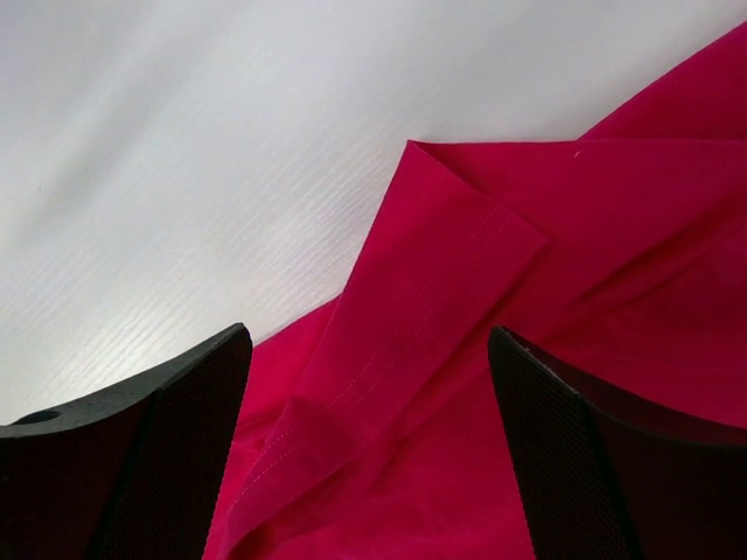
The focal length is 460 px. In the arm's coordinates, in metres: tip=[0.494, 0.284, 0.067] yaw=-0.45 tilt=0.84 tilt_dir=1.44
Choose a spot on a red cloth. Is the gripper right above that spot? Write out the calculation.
Red cloth: pixel (600, 244)
Spot straight below the gripper: (395, 318)
Offset right in the picture: about 0.072 m
Offset up in the picture: about 0.030 m
Picture right, in the arm's axes = (cos(yaw), sin(yaw)) = (cos(-0.45), sin(-0.45)) = (0.900, -0.435)
Picture up, in the arm's axes = (-sin(yaw), cos(yaw)) = (0.435, 0.900)
Move = offset right * picture right + offset up * picture up = 0.072 * (0.900, -0.435) + 0.030 * (0.435, 0.900) = (0.078, -0.004) m
New position = tip + move = (0.494, 0.284) + (0.078, -0.004) = (0.572, 0.280) m
Distance to move = sqrt(0.078^2 + (-0.004)^2) = 0.078 m
Lined up (within 0.02 m)? 0.078 >= 0.02, so no
